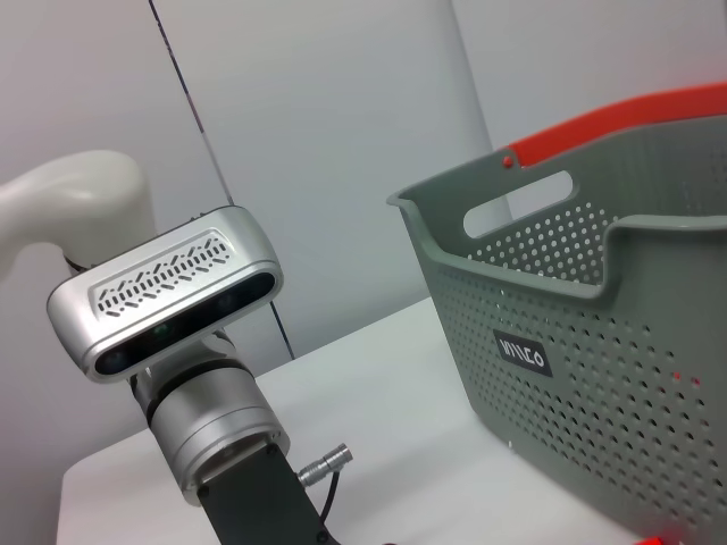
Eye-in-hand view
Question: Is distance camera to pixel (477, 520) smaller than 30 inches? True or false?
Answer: true

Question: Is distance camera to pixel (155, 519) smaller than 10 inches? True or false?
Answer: false

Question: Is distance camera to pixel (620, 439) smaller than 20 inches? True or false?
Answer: true

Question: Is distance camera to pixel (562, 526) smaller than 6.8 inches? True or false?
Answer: false

